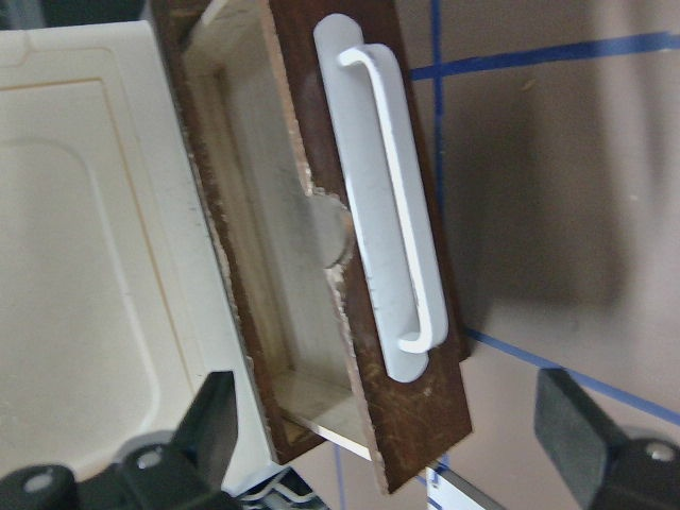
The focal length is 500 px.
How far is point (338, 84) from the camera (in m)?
0.245
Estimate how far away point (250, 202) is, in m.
0.453
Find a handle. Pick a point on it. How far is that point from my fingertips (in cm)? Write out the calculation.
Where the fingertips would meet: at (384, 374), depth: about 15.9 cm
Handle: at (397, 223), depth: about 26.0 cm
Forward = object depth - fingertip depth = 26.0 - 15.9 = 10.1 cm
Right of the fingertips: about 1.4 cm
Down from the fingertips: about -5.4 cm
Straight-line distance = sqrt(forward^2 + right^2 + down^2) = sqrt(10.1^2 + 1.4^2 + (-5.4)^2) = 11.5 cm
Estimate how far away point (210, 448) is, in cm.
11.6
